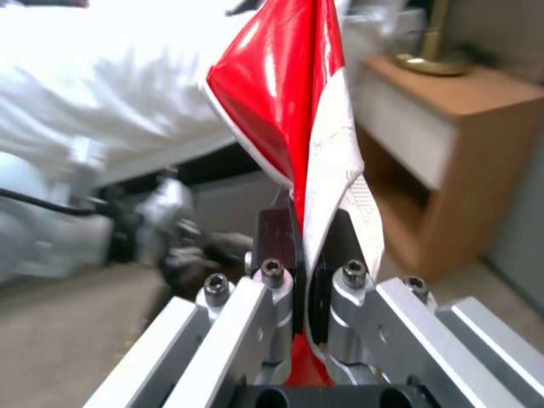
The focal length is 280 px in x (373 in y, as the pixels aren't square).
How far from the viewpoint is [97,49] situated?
64.2 centimetres

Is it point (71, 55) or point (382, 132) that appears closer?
point (71, 55)

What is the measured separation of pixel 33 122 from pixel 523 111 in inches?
43.74

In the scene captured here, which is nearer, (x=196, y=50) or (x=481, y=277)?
(x=196, y=50)

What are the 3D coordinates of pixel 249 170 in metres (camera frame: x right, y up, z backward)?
(-0.075, 0.081, -0.905)

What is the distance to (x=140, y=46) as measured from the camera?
2.187ft

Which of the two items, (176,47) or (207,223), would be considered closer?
(176,47)

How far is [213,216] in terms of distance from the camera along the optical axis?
90.6 cm

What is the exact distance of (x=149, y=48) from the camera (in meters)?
0.672

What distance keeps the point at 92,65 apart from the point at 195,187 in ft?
1.160

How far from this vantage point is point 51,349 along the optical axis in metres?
0.792

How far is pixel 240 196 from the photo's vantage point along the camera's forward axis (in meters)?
0.905

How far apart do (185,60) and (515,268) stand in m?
1.101

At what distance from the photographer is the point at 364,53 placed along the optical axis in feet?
2.795

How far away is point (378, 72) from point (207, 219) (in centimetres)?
62.3

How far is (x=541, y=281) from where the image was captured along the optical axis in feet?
2.647

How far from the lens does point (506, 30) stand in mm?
763

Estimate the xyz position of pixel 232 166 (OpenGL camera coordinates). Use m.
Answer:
(-0.125, 0.087, -0.875)

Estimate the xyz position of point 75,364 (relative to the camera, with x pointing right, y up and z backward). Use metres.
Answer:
(-0.553, -0.340, -0.767)

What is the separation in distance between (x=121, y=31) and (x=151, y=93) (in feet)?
0.433

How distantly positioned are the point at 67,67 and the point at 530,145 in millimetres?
1129
